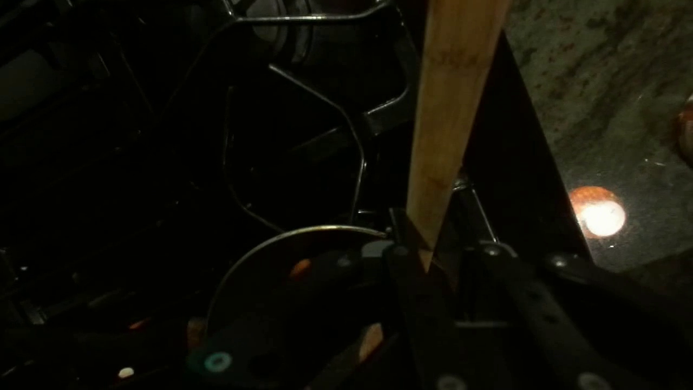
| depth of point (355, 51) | 31.5 cm |
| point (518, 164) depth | 32.0 cm |
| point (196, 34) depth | 32.0 cm |
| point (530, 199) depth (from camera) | 32.4 cm |
